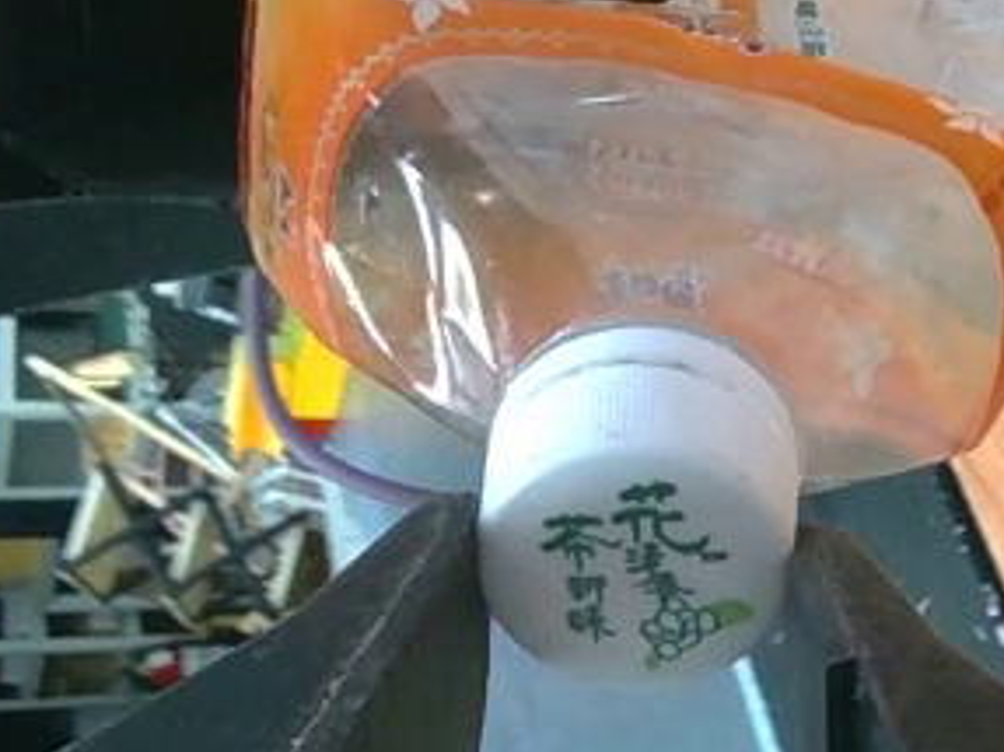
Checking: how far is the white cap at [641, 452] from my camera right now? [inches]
approx. 5.2 in
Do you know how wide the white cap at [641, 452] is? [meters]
approx. 0.028 m
